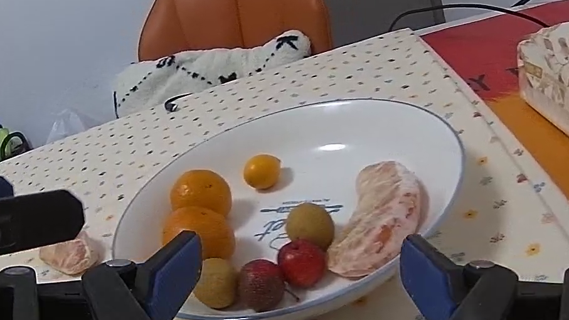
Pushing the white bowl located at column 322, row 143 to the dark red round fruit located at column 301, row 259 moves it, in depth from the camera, closer
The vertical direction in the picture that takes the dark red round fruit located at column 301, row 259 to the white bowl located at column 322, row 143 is up.
